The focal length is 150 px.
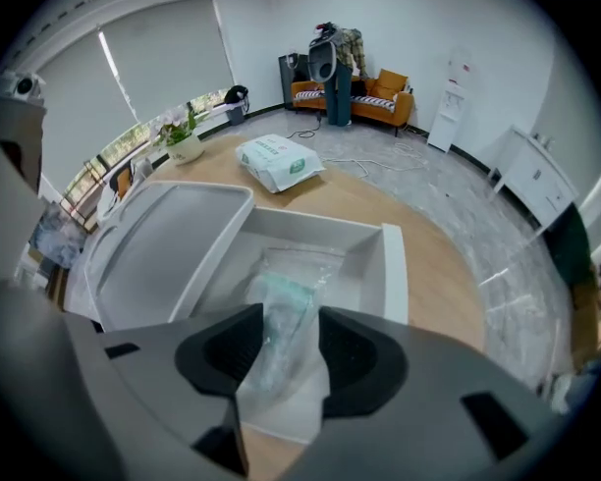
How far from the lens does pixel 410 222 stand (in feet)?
0.717

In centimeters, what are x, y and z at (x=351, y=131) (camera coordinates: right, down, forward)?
(66.0, -138.7, 157.6)

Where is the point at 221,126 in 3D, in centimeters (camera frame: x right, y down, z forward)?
(-143.9, -210.9, 208.3)

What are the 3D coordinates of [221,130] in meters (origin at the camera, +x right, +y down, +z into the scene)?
(-1.454, -2.057, 2.134)

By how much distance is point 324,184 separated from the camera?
0.279 metres

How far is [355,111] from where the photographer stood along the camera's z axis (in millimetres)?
1518

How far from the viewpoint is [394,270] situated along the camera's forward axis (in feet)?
0.361

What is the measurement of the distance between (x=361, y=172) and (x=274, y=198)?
1.074 m

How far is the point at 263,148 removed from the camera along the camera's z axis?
0.273 meters

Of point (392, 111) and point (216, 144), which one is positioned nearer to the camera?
point (216, 144)

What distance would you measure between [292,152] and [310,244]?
0.193 m

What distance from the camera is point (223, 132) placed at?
2.073 metres

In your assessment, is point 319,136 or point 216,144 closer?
point 216,144

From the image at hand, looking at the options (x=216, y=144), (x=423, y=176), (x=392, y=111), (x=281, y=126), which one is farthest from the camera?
(x=281, y=126)

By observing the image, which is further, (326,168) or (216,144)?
(216,144)

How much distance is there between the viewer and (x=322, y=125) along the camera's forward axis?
173.8cm

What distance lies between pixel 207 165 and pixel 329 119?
205.9 centimetres

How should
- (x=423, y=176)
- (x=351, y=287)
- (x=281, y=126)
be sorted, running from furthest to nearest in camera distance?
(x=281, y=126), (x=423, y=176), (x=351, y=287)

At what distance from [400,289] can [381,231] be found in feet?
0.188

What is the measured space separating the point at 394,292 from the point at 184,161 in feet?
2.154

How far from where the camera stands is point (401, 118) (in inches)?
51.33

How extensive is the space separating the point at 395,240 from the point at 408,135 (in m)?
2.438

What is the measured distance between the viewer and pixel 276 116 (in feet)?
7.201
